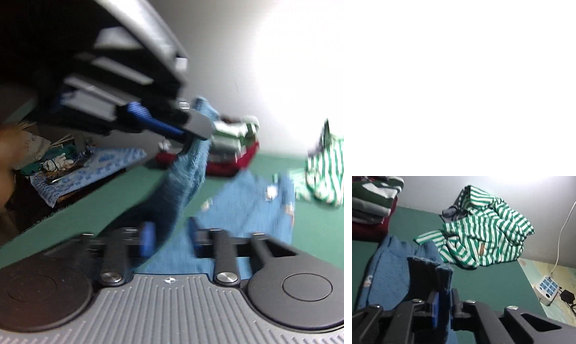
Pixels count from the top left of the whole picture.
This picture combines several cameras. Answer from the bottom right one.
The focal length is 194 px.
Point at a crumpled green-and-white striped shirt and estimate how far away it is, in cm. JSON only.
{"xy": [484, 234], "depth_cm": 58.2}
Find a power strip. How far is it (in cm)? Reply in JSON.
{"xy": [547, 288], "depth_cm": 73.0}
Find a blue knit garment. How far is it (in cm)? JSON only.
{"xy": [391, 270], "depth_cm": 38.8}
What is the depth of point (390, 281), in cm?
36.2
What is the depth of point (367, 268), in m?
0.391
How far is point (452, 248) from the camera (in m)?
0.514
